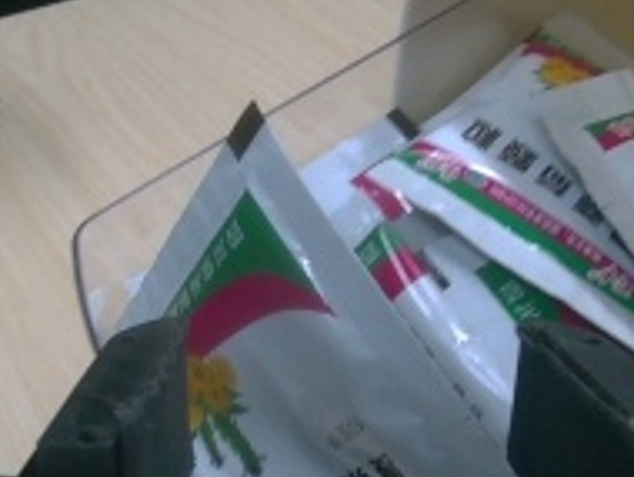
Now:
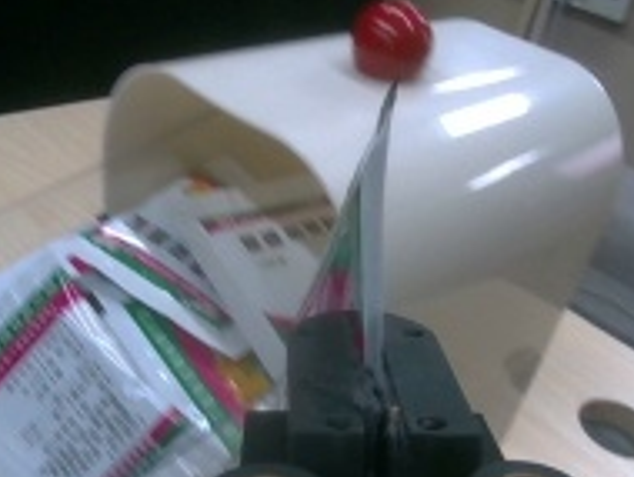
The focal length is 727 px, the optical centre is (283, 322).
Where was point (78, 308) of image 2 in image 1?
[413, 284]
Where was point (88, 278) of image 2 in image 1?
[411, 227]
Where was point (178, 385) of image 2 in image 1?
hidden
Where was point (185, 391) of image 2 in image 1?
hidden
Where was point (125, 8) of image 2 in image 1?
out of view
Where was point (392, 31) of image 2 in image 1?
out of view
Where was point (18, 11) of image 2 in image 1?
out of view
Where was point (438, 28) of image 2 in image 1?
out of view
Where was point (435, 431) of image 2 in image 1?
on the gripper
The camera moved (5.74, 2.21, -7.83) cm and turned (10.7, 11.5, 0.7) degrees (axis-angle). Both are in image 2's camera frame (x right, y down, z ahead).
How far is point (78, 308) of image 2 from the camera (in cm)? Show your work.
Same point in image 1: (413, 284)
Lens distortion: small
Without the rotation = (413, 284) rotated by (-10.7, -11.5, -0.7) degrees = (266, 420)
Shift in x = 266 − 78 = 188 px
Pixels from centre = 266 − 283 = -17 px
Depth = (focal length × move right − pixels from centre × move ahead) / shift = (727 × 5.74 − (-17) × (-7.83)) / 188 = (4172.98 − 133.11) / 188 = 4039.87 / 188 = 21.5 cm
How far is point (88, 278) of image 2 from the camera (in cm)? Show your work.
Same point in image 1: (411, 227)
Lens distortion: small
Without the rotation = (411, 227) rotated by (-10.7, -11.5, -0.7) degrees = (263, 364)
Shift in x = 263 − 88 = 175 px
Pixels from centre = 263 − 283 = -20 px
Depth = (focal length × move right − pixels from centre × move ahead) / shift = (727 × 5.74 − (-20) × (-7.83)) / 175 = (4172.98 − 156.6) / 175 = 4016.38 / 175 = 23.0 cm
